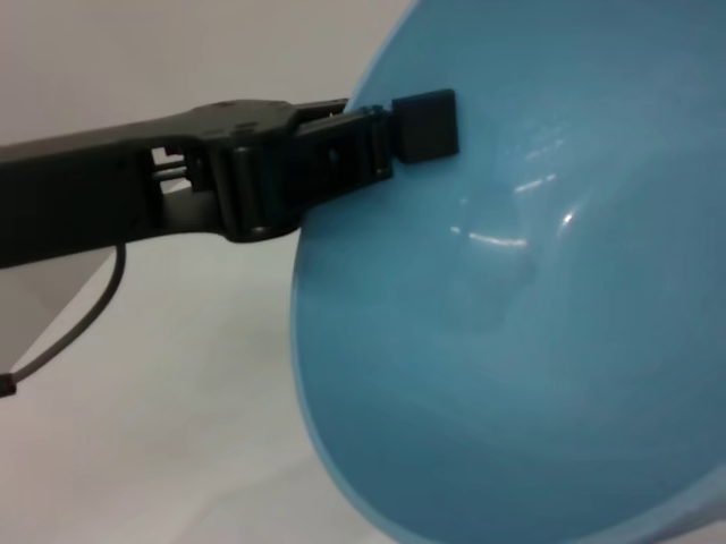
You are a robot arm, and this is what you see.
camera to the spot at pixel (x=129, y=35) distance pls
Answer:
It's about 0.571 metres away.
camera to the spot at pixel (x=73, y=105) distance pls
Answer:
It's about 0.685 metres away.
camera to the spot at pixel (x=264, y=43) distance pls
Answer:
It's about 0.512 metres away.
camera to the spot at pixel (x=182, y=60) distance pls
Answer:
It's about 0.571 metres away.
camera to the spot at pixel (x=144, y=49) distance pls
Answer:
It's about 0.578 metres away.
